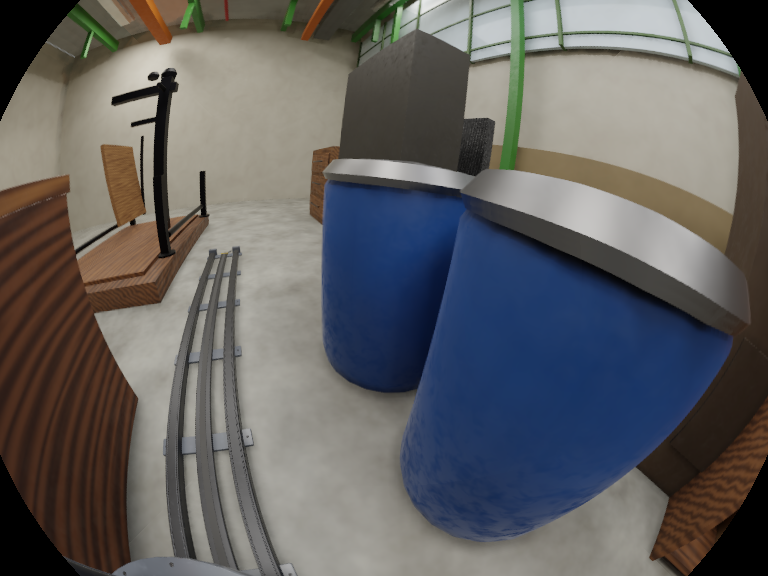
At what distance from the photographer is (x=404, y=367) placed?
769 millimetres

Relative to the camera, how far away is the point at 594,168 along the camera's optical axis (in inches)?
47.45

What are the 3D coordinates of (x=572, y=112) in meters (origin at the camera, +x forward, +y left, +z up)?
(1.259, -1.503, 1.399)

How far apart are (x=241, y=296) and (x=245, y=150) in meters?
4.547

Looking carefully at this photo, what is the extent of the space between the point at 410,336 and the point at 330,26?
5830mm

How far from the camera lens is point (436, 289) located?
0.659 meters

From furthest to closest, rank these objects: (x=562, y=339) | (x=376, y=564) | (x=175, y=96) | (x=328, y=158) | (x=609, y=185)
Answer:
1. (x=175, y=96)
2. (x=328, y=158)
3. (x=609, y=185)
4. (x=376, y=564)
5. (x=562, y=339)

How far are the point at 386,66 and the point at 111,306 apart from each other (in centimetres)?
208.2

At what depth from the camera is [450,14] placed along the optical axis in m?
1.764

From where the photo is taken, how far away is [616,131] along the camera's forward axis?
1.003m

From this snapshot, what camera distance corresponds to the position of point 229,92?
10.918ft

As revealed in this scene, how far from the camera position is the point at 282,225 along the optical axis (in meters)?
2.802

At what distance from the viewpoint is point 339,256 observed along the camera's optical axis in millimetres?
679

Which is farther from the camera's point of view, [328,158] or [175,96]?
[175,96]

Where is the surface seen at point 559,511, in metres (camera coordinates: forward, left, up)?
(0.219, -0.284, -0.361)

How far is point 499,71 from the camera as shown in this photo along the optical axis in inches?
66.28

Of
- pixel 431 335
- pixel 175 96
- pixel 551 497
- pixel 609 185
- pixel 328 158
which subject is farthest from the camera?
pixel 175 96

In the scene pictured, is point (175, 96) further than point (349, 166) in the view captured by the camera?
Yes

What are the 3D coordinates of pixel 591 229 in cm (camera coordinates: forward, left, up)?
(14.1, -15.6, 4.4)

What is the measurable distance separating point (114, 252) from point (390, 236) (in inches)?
93.51

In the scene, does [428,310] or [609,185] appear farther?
[609,185]

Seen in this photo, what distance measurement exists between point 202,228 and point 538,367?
126.16 inches

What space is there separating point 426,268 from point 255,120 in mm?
5474
